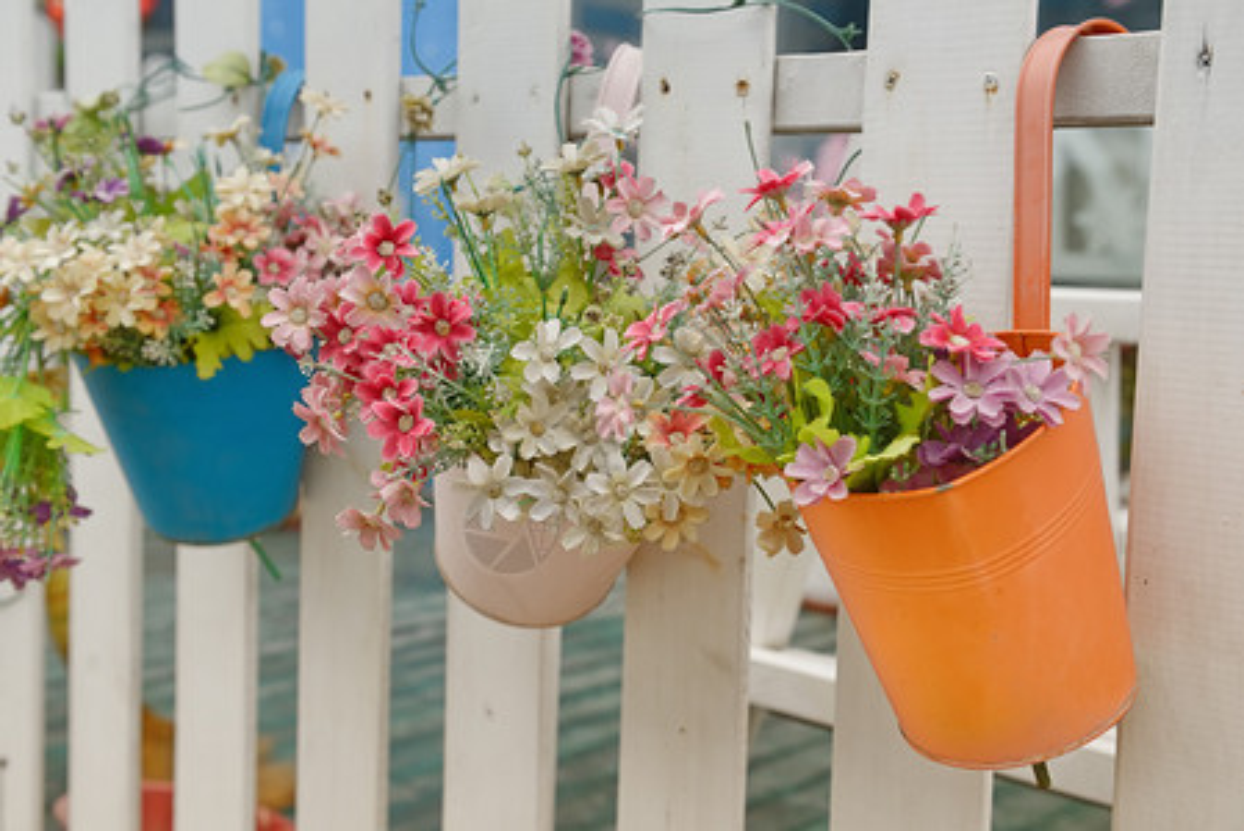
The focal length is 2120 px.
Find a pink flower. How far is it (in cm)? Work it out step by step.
Position in the image: (960, 336)
Edges: (923, 331), (1004, 347)
Span in the image = sqrt((1004 - 923)^2 + (347 - 331)^2) = 83 px
Real span ≈ 3.0 cm
Distance = focal length * real span / span in the image = 2120 * 3.0 / 83 = 76.6 cm
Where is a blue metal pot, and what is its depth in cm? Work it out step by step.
Position in the image: (206, 444)
Edges: (78, 367), (297, 483)
Span in the image = sqrt((297 - 78)^2 + (483 - 367)^2) = 248 px
Real span ≈ 13.6 cm
Distance = focal length * real span / span in the image = 2120 * 13.6 / 248 = 116.3 cm
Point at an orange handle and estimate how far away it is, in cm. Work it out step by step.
Position in the image: (1040, 167)
Edges: (1020, 328), (1059, 26)
Span in the image = sqrt((1059 - 1020)^2 + (328 - 26)^2) = 305 px
Real span ≈ 12.6 cm
Distance = focal length * real span / span in the image = 2120 * 12.6 / 305 = 87.6 cm
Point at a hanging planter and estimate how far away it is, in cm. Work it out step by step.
Position in the image: (996, 547)
Edges: (979, 763), (1051, 31)
Span in the image = sqrt((1051 - 979)^2 + (763 - 31)^2) = 736 px
Real span ≈ 28.5 cm
Distance = focal length * real span / span in the image = 2120 * 28.5 / 736 = 82.1 cm
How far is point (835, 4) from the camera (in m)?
1.068
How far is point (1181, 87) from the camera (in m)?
0.884
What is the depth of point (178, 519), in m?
1.184
